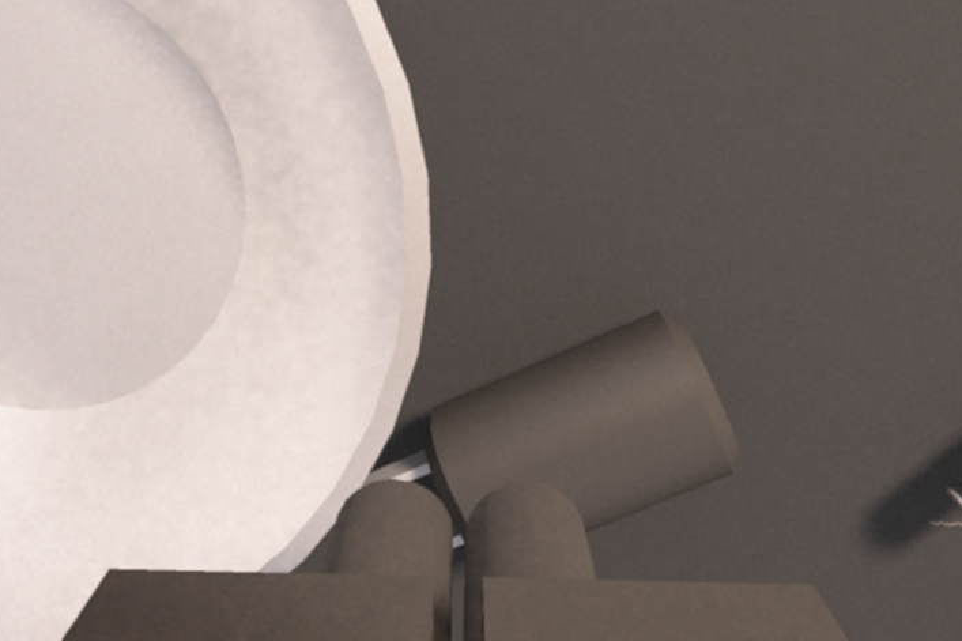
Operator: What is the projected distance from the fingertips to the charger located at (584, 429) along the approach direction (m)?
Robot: 0.054
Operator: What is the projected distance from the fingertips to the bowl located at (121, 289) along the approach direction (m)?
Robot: 0.075
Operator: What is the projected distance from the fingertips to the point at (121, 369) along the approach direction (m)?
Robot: 0.075
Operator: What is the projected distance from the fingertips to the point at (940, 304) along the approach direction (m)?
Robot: 0.076
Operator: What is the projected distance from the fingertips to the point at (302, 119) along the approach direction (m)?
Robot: 0.065
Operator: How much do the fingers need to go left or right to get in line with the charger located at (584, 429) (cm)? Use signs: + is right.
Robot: 1.7
